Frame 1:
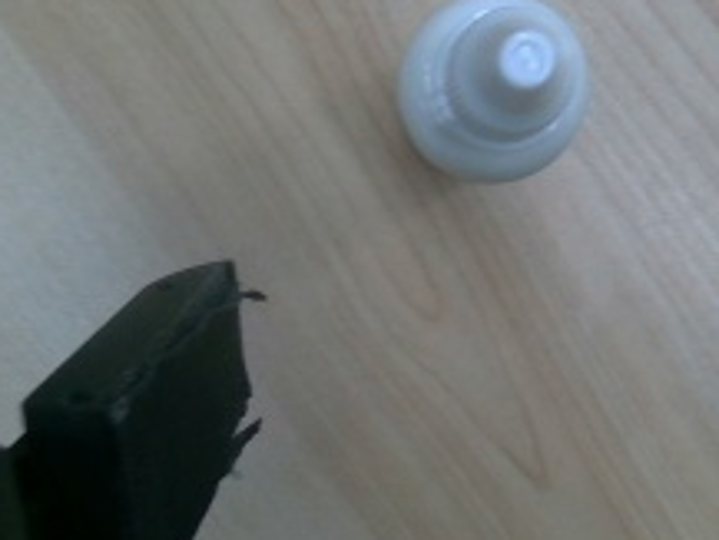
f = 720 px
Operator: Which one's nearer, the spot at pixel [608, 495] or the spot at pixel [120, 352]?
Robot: the spot at pixel [120, 352]
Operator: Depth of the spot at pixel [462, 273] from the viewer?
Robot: 16.5 cm
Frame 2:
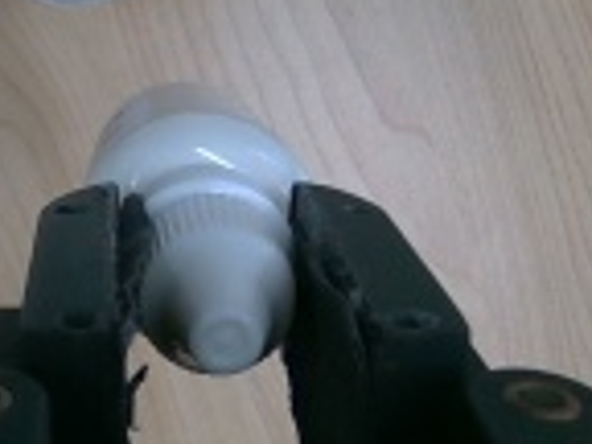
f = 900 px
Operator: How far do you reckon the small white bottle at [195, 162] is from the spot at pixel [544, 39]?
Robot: 21.9 cm
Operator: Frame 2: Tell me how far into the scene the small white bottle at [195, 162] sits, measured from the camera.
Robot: 11.5 cm
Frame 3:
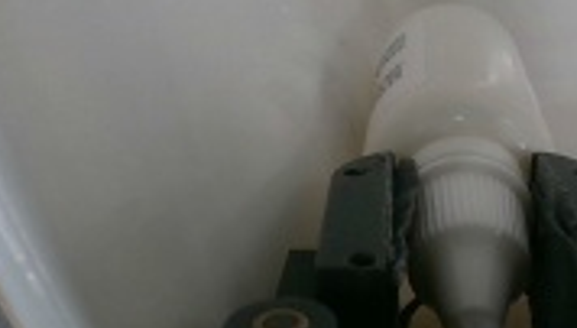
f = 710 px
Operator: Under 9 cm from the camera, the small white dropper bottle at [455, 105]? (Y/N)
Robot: N
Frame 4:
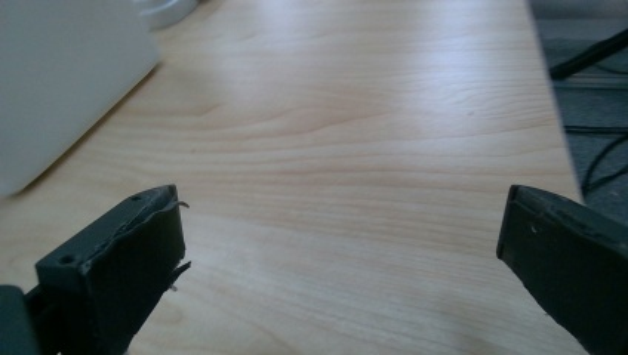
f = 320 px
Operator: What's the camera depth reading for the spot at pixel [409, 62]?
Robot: 21.5 cm
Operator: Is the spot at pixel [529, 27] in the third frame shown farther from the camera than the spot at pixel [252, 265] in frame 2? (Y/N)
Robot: Y
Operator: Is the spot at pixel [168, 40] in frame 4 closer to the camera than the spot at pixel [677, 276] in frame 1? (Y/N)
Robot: N
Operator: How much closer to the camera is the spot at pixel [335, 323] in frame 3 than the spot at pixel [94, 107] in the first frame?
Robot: 9.4 cm
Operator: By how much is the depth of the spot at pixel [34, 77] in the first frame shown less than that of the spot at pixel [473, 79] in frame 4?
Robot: 2.7 cm
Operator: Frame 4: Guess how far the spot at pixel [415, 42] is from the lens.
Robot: 23.2 cm
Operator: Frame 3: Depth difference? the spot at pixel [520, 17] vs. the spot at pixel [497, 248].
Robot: 6.9 cm
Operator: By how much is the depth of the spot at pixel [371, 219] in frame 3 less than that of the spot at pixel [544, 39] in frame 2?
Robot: 22.0 cm
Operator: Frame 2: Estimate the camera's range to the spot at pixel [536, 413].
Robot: 7.4 cm
